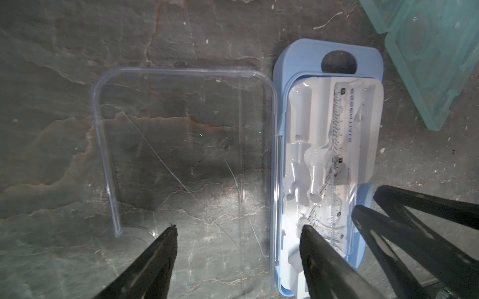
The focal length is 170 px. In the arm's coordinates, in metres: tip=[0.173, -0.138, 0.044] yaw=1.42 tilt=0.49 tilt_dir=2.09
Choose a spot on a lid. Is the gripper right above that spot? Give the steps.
Lid: pixel (185, 126)
Going straight down, the gripper lands at: (221, 208)
Offset right in the image ≈ -0.022 m
Offset up in the image ≈ 0.059 m
Image right, in the arm's axes = (cos(yaw), sin(yaw)) = (cos(1.42), sin(1.42)) = (0.150, 0.989)
Image up, in the arm's axes = (-sin(yaw), cos(yaw)) = (-0.989, 0.150)
Move = offset right · image right + offset up · image up = -0.022 · (0.150, 0.989) + 0.059 · (-0.989, 0.150) = (-0.062, -0.013) m
New position = tip + move = (0.173, -0.138) + (-0.062, -0.013) = (0.111, -0.151) m
Length of the move = √((-0.062)² + (-0.013)²) = 0.063 m
Lined up (within 0.02 m)? 0.063 ≥ 0.02, so no
